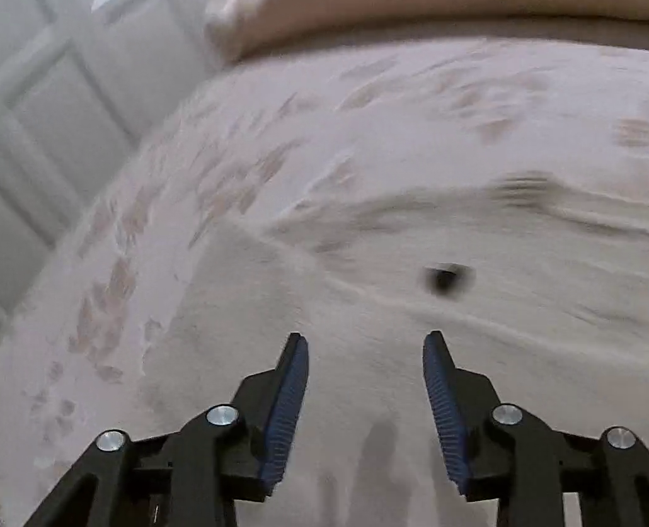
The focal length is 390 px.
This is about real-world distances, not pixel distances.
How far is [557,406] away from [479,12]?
466 millimetres

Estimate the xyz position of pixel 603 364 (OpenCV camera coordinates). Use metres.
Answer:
(0.109, 0.042, 0.120)

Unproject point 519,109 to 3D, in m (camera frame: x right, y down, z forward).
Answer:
(0.136, -0.109, 0.232)

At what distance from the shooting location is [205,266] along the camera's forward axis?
251 mm

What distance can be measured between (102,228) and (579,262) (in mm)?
413

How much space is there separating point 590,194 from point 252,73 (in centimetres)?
45.7

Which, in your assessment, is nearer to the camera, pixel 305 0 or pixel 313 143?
pixel 313 143

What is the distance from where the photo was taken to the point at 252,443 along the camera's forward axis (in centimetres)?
7.7

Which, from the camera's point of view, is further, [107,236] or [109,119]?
[109,119]

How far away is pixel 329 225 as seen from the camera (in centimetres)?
23.0

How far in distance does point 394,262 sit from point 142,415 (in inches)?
6.60

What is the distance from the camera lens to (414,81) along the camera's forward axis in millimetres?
306

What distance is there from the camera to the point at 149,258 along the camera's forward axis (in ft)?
0.935

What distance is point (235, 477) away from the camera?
6.8cm

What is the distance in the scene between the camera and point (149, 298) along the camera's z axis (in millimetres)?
254

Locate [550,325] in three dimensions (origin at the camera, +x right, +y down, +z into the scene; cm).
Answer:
(9.4, 2.7, 14.1)

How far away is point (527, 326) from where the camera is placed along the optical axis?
0.145 m

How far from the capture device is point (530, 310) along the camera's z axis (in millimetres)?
149

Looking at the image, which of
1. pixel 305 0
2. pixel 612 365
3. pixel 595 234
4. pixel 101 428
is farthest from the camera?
pixel 305 0

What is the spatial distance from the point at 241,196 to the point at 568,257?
228 mm

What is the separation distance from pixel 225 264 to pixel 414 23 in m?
0.388

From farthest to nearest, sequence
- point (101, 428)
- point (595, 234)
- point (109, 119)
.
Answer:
point (109, 119), point (101, 428), point (595, 234)

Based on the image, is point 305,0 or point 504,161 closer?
point 504,161
